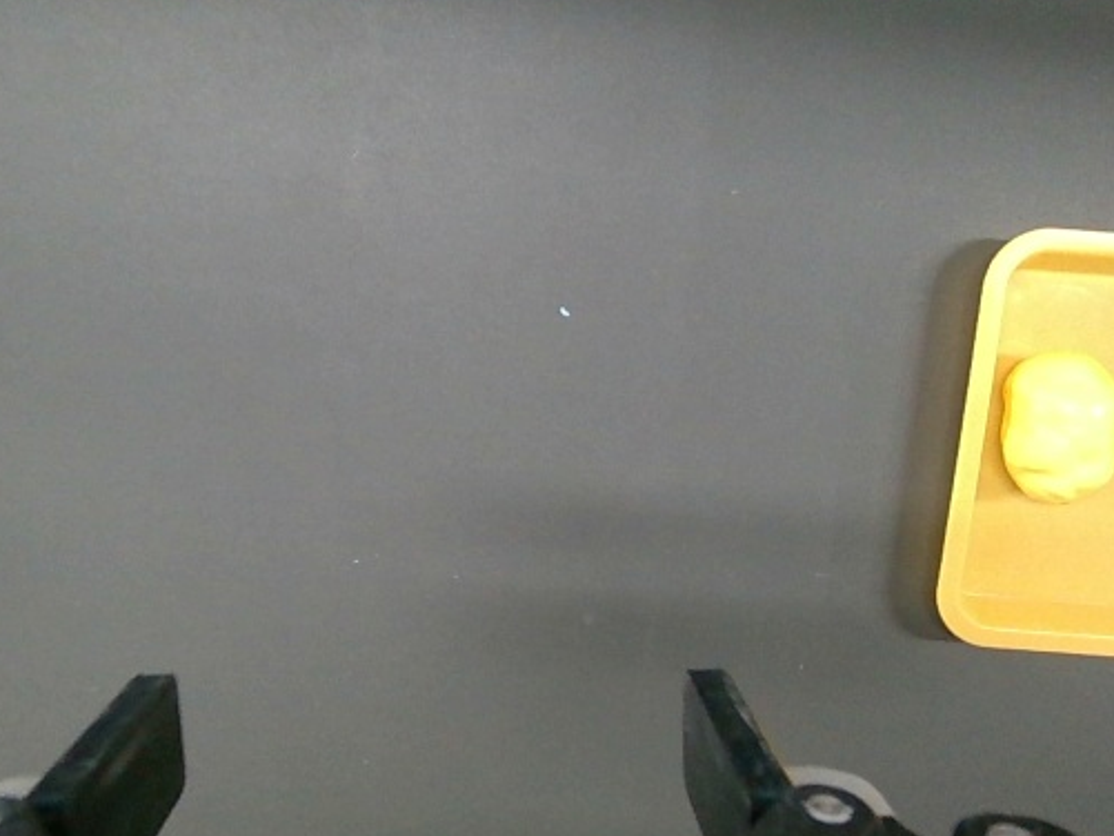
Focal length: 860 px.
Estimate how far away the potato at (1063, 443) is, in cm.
51.3
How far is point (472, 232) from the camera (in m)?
0.540
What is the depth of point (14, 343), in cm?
55.7
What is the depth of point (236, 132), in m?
0.535
